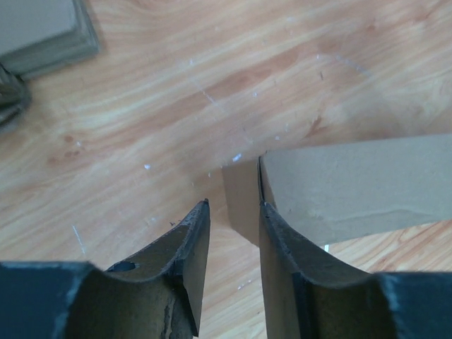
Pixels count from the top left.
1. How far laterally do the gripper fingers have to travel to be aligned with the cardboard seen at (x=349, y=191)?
Right by 2.4 inches
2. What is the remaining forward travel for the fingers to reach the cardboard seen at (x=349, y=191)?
0.5 inches
